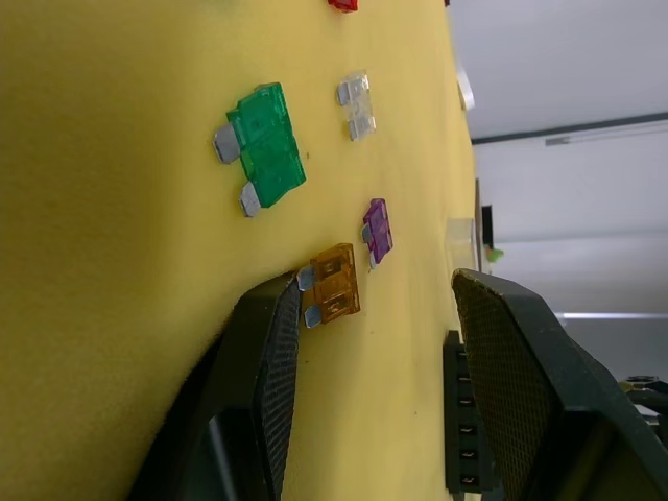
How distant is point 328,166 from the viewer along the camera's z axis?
0.362 feet

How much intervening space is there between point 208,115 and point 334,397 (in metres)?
0.07

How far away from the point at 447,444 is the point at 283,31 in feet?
0.79

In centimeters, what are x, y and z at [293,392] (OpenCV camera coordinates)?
(-0.8, 2.7, 7.7)

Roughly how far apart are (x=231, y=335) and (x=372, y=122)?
0.09m

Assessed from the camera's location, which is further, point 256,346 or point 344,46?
point 344,46

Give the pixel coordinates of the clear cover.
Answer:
(459, 235)

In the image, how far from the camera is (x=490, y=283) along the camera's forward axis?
0.08 m

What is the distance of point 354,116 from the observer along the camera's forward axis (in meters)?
0.12

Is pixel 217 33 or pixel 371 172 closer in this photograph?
pixel 217 33

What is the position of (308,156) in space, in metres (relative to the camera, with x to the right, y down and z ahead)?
(-0.006, -0.023, 0.100)

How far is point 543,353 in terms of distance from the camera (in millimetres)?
59

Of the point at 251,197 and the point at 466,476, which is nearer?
the point at 251,197

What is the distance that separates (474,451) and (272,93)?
244 mm

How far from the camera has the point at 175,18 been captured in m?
0.06

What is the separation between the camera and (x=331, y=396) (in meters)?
0.10

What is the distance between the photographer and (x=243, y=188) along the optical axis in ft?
0.24

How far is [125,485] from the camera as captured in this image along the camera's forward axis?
5.3 centimetres
